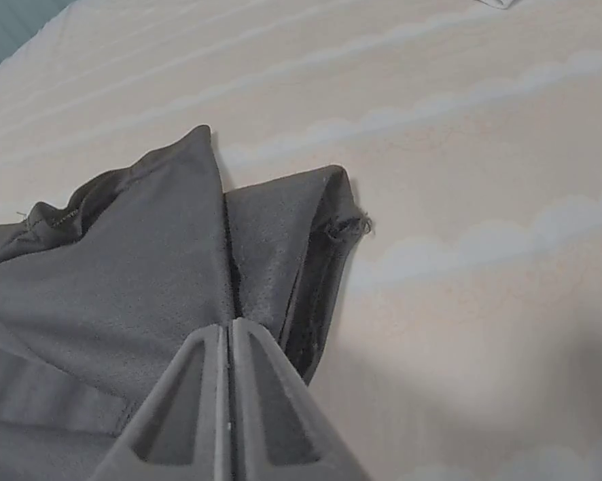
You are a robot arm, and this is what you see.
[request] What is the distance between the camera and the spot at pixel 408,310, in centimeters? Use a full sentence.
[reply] The spot at pixel 408,310 lies at roughly 12.7cm from the camera.
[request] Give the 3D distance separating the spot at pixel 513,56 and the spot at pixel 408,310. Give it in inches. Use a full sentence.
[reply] A string stretched from the spot at pixel 513,56 to the spot at pixel 408,310 would measure 5.8in.
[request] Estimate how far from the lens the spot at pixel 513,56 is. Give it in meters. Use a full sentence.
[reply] In camera coordinates, the spot at pixel 513,56 has a depth of 0.166m.
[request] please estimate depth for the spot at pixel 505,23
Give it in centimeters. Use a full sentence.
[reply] Relative to the camera, the spot at pixel 505,23 sits at a depth of 18.0cm.
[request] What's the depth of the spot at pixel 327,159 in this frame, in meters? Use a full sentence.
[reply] The estimated depth of the spot at pixel 327,159 from the camera is 0.172m.
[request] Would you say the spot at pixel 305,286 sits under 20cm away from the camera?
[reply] yes
